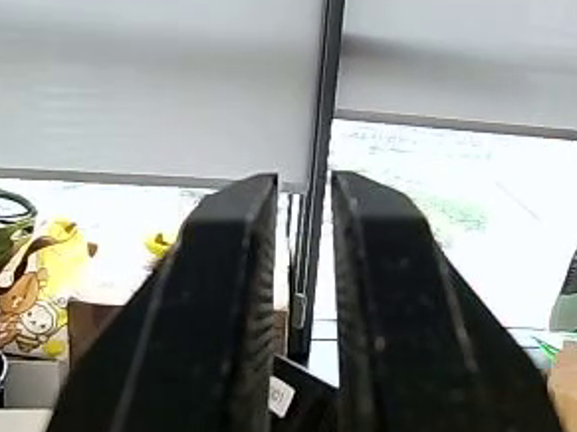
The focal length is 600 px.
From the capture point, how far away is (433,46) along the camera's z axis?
134.9 cm

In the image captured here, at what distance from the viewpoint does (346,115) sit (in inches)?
55.08

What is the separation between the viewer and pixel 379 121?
4.667 feet

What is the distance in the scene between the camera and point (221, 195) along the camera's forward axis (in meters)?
0.084

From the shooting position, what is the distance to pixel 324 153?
1403mm

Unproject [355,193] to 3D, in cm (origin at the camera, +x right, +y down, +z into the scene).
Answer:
(0.9, -0.3, 8.3)

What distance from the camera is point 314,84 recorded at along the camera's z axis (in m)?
1.345

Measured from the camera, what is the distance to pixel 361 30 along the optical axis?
1.320 m

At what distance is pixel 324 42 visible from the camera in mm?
1310

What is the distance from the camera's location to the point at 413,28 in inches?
52.26
